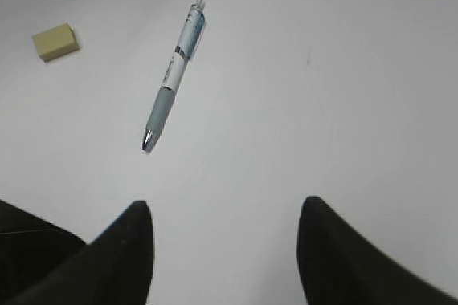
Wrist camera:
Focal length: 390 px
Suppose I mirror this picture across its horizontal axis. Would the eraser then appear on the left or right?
left
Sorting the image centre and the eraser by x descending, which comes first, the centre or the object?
the centre
